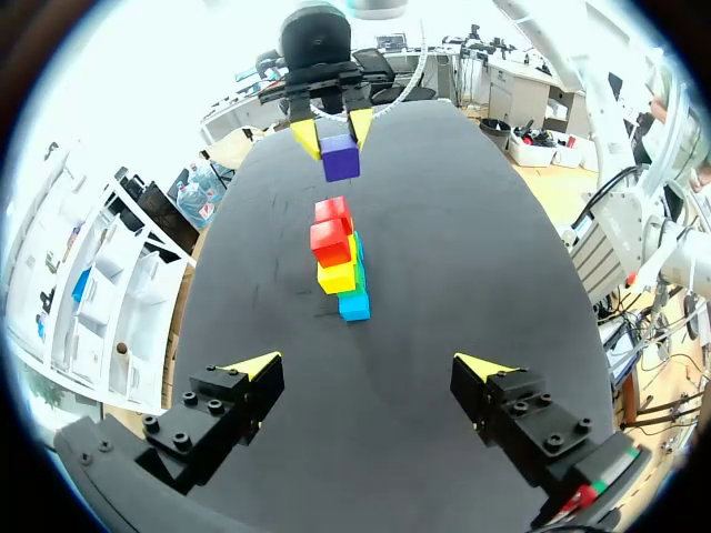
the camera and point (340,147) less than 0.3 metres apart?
Yes
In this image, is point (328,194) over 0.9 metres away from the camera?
No
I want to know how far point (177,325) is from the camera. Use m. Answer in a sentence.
The range from the camera to point (177,325) is 1.250 metres.
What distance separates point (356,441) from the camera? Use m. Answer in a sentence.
The depth of point (356,441) is 0.209 metres.
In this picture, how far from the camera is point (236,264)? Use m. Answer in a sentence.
The distance from the camera to point (236,264) is 0.374 metres.
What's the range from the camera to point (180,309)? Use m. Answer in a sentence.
The camera is separated from point (180,309) by 1.326 metres.
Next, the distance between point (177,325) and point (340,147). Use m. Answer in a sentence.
The distance of point (177,325) from point (340,147) is about 1.793 metres.
